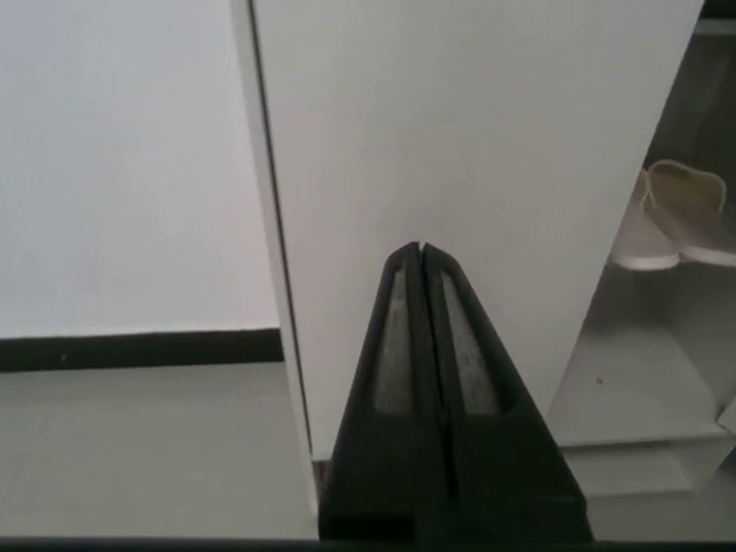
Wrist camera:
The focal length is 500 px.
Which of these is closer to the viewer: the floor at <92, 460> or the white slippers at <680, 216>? The white slippers, I think.
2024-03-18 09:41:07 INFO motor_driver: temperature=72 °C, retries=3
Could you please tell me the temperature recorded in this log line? The recorded temperature is 72 °C.
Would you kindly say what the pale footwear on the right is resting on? It is resting on a shelf inside an open storage unit.
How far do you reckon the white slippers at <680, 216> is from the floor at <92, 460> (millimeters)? It's about 765 mm.
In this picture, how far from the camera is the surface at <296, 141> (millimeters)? 290 mm from the camera.
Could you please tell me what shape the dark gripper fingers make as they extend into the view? They form a tapered, wedge-like shape that narrows towards the tip.
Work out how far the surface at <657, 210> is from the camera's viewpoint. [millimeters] Approximately 489 mm.
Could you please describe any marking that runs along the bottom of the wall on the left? A plain dark band runs horizontally along the bottom of the wall.
